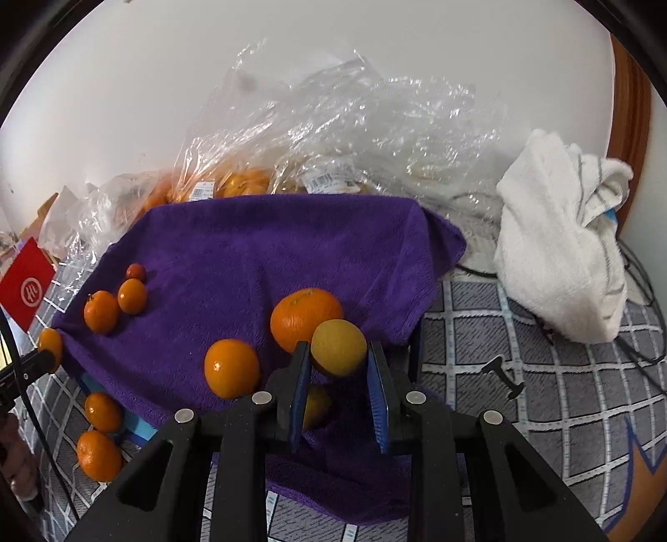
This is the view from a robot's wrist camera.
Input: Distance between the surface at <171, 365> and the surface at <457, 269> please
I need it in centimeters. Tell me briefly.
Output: Straight-line distance, the surface at <171, 365> to the surface at <457, 269>: 22.6 centimeters.
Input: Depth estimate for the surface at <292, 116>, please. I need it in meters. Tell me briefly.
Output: Relative to the camera, the surface at <292, 116> sits at a depth of 0.272 meters.
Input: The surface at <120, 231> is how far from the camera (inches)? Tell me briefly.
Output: The surface at <120, 231> has a depth from the camera of 10.2 inches.
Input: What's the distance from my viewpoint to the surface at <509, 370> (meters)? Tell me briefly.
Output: From the lens, the surface at <509, 370> is about 0.119 meters away.
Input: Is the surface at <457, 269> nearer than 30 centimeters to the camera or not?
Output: Yep
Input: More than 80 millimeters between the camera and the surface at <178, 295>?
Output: Yep
